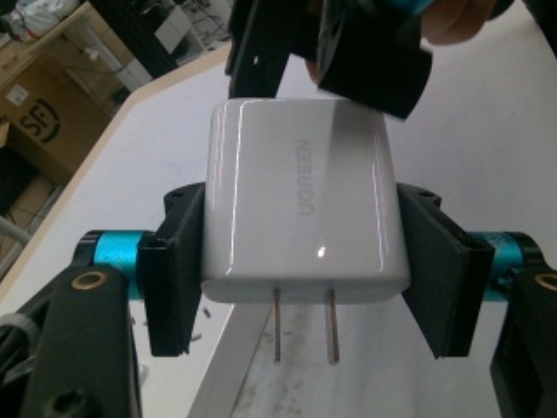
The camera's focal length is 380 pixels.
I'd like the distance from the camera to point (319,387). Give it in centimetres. 18
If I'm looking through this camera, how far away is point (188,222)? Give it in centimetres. 9
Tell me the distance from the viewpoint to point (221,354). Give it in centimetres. 18
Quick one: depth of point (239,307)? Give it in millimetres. 195
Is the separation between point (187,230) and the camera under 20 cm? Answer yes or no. Yes
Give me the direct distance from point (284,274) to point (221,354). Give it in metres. 0.11
